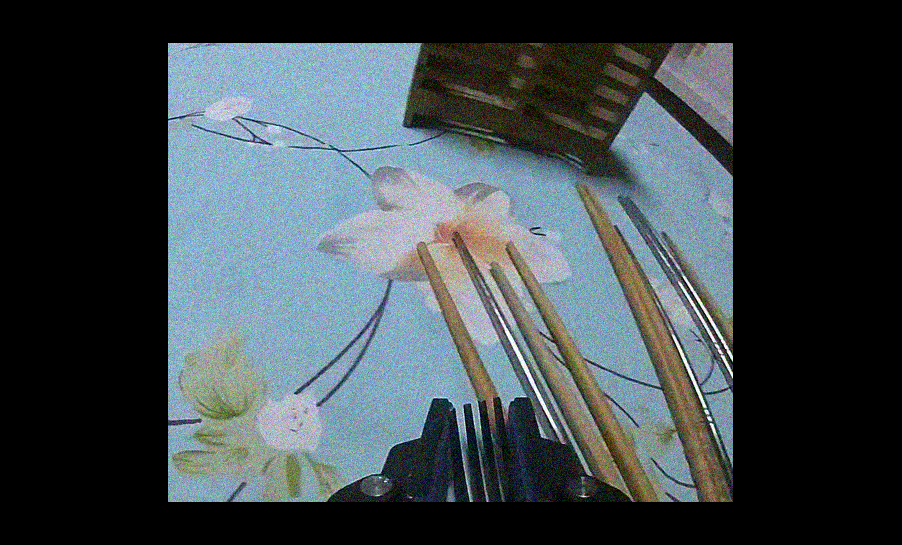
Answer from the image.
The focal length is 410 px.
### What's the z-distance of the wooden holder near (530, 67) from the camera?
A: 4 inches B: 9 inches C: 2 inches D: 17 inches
B

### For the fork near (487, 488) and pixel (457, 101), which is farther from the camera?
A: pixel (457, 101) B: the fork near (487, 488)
A

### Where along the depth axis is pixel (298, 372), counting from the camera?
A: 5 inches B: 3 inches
A

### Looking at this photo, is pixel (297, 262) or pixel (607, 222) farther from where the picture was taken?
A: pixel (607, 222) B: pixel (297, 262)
A

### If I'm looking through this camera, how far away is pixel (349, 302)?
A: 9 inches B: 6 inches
B

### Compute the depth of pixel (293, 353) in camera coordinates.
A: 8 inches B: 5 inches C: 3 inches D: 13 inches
B

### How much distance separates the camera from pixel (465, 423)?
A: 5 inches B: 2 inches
A

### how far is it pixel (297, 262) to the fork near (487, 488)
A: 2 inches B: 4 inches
B

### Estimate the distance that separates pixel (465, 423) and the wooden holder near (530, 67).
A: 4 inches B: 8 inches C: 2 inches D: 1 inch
B

